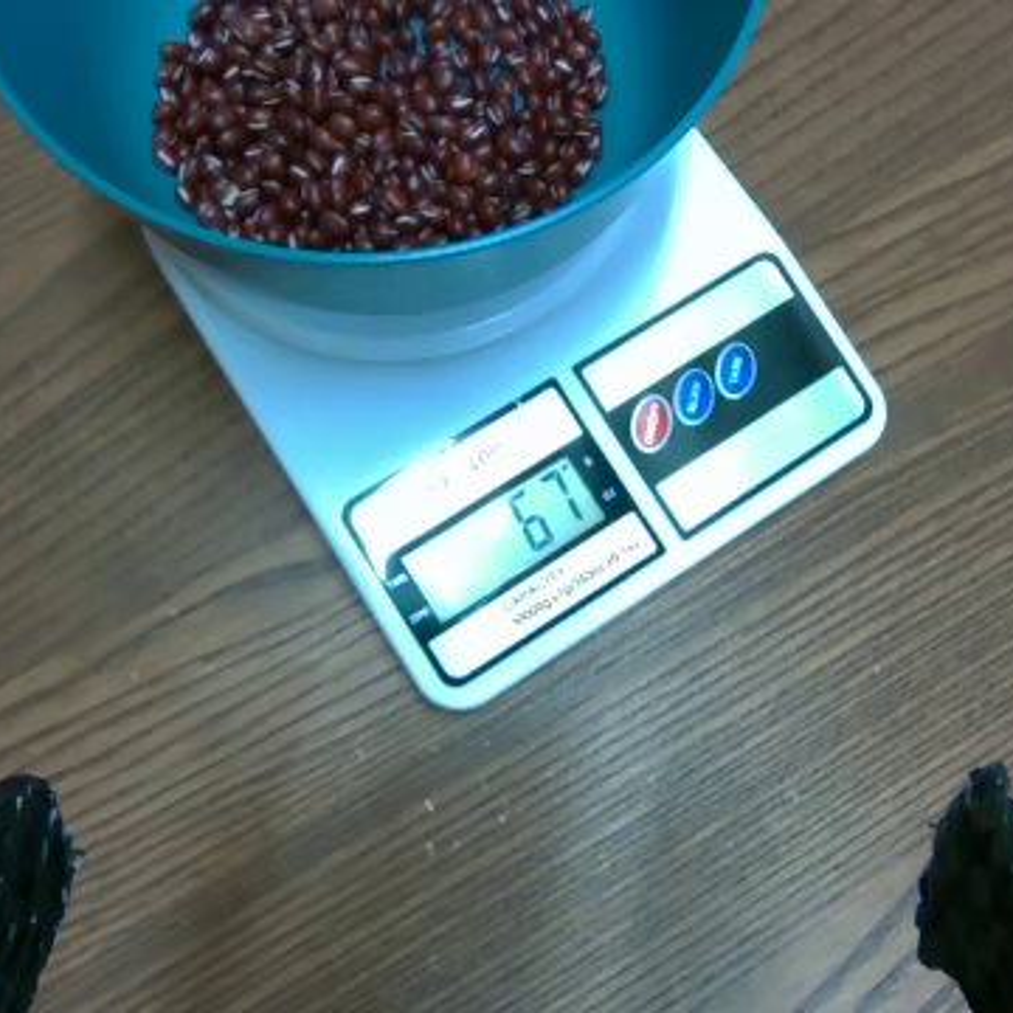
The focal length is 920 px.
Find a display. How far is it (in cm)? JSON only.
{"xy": [541, 516], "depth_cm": 24.1}
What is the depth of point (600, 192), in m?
0.17
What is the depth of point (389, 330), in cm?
22.3
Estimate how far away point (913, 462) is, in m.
0.27
